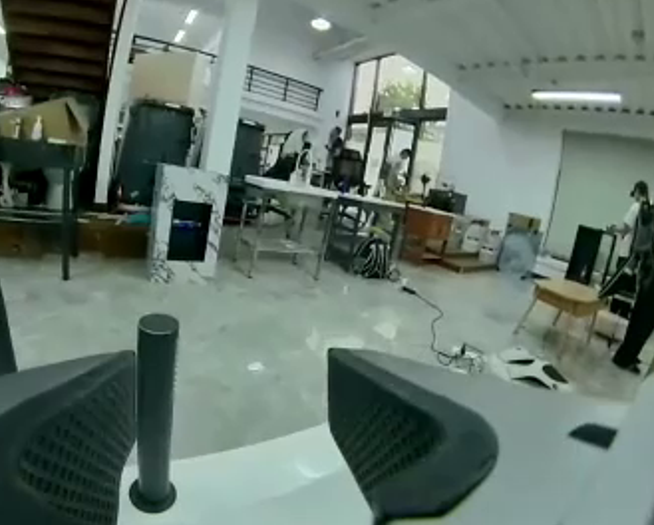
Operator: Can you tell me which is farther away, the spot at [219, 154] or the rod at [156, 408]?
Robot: the spot at [219, 154]
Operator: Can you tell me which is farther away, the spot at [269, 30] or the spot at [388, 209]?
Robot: the spot at [269, 30]
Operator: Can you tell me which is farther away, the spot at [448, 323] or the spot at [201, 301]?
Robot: the spot at [448, 323]
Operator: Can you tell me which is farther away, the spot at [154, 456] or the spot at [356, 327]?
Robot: the spot at [356, 327]
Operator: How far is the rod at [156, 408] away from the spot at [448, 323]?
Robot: 2.63 metres
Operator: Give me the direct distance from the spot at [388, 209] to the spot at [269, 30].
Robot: 6.33 metres
